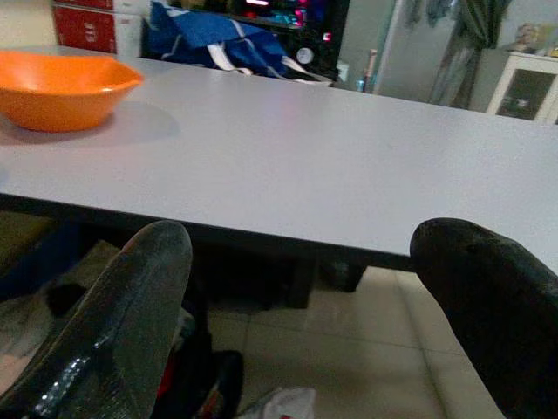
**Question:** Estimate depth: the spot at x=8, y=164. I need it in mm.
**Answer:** The depth is 291mm.

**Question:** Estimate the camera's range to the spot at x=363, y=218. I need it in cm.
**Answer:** Maybe 30.1cm.

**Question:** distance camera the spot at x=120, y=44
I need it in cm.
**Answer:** Maybe 86.8cm.

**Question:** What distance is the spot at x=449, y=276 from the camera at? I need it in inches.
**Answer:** Looks like 3.4in.

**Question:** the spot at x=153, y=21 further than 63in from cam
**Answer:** no

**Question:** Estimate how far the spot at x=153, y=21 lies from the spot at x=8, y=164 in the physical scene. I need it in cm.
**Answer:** They're about 79.1cm apart.

